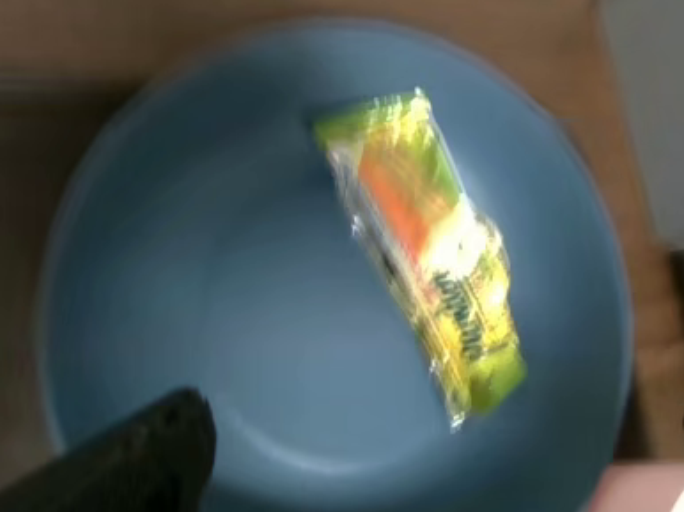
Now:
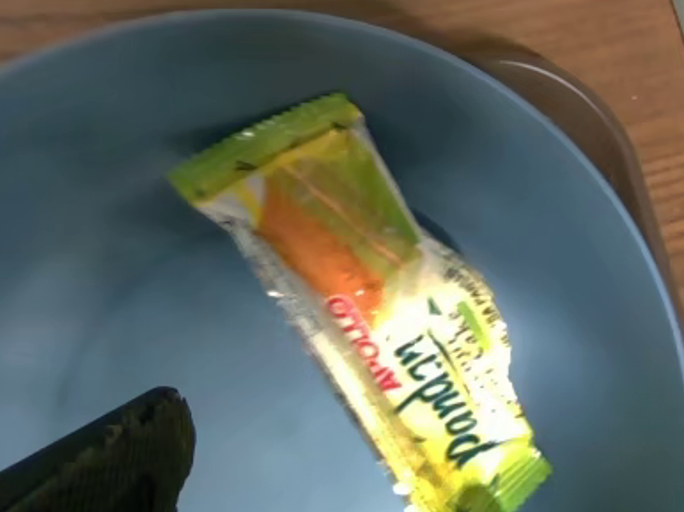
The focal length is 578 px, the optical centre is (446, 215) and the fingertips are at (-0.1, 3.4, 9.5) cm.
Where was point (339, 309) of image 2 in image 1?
[400, 242]
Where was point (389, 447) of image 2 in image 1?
[426, 342]
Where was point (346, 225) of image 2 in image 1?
[412, 184]
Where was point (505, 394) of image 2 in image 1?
[504, 315]
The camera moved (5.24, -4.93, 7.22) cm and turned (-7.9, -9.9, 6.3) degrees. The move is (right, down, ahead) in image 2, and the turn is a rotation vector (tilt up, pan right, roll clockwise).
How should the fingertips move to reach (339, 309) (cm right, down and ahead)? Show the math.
In image 1: (400, 242)
Lens distortion: small
Without the rotation = (400, 242) rotated by (7.9, 9.9, -6.3) degrees = (499, 161)
Shift in x = 499 - 339 = 160 px
Pixels from centre = 499 - 446 = 53 px
Depth = (focal length * move right - pixels from centre * move ahead) / shift = (578 * 5.24 - 53 * 7.22) / 160 = (3028.72 - 382.66) / 160 = 2646.06 / 160 = 16.5 cm
Right of the camera = (x - centre x) * depth / focal length = (339 - 446) * 16.5 / 578 = -3.1 cm
Down from the camera = (y - centre y) * depth / focal length = (309 - 215) * 16.5 / 578 = 2.7 cm
Offset = (right, down, depth) - fingertips = (-3.1, 2.7, 16.5) - (-0.1, 3.4, 9.5) = (-3.0, -0.7, 7.0) cm
Between the fingers? no
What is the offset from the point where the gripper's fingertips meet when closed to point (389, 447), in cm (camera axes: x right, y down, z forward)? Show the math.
In image 1: (426, 342)
Lens distortion: small
Without the rotation = (426, 342) rotated by (7.9, 9.9, -6.3) degrees = (535, 257)
Shift in y = 257 - 447 = -190 px
Pixels from centre = 257 - 215 = 42 px
Depth = (focal length * move down - pixels from centre * move ahead) / shift = (578 * (-4.93) - 42 * 7.22) / (-190) = (-2849.54 - 303.24) / (-190) = -3152.78 / (-190) = 16.6 cm
Right of the camera = (x - centre x) * depth / focal length = (389 - 446) * 16.6 / 578 = -1.6 cm
Down from the camera = (y - centre y) * depth / focal length = (447 - 215) * 16.6 / 578 = 6.7 cm
Offset = (right, down, depth) - fingertips = (-1.6, 6.7, 16.6) - (-0.1, 3.4, 9.5) = (-1.5, 3.3, 7.1) cm
Between the fingers? no
